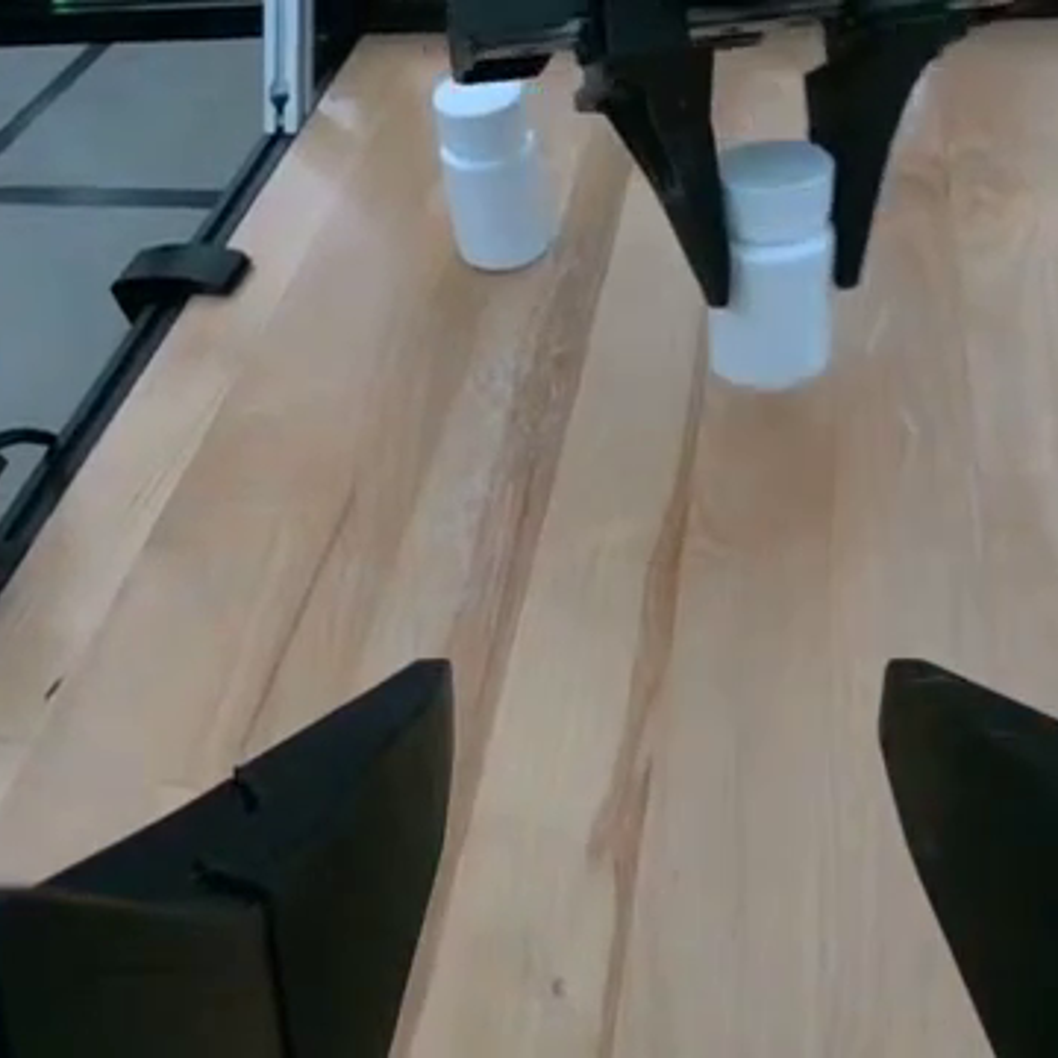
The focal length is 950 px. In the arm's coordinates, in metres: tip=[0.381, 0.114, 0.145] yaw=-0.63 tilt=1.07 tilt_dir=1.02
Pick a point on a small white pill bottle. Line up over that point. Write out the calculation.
Small white pill bottle: pixel (771, 265)
Spot straight below the gripper: (700, 1021)
Offset right in the picture ≈ 0.039 m
Offset up in the picture ≈ 0.189 m
Picture right, in the arm's axes = (cos(yaw), sin(yaw)) = (cos(-0.63), sin(-0.63)) = (0.808, -0.589)
Picture up, in the arm's axes = (-sin(yaw), cos(yaw)) = (0.589, 0.808)
Move = offset right × picture right + offset up × picture up = 0.039 × (0.808, -0.589) + 0.189 × (0.589, 0.808) = (0.143, 0.130) m
Goal = tip + move = (0.381, 0.114) + (0.143, 0.130) = (0.524, 0.244) m
Distance to move = √(0.143² + 0.130²) = 0.193 m
Lined up before moving (within 0.02 m)? 0.193 ≥ 0.02, so no
